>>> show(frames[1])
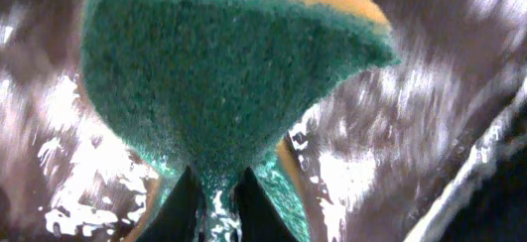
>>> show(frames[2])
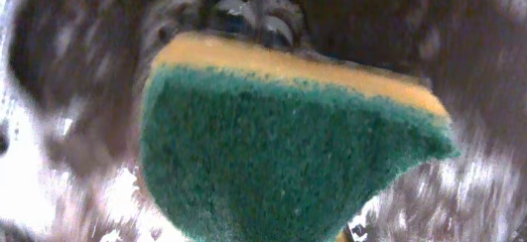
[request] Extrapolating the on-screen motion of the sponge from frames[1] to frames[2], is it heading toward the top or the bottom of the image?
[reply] The bottom
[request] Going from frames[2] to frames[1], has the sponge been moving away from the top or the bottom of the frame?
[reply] The bottom
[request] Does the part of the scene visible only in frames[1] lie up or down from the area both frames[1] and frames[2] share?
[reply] Down
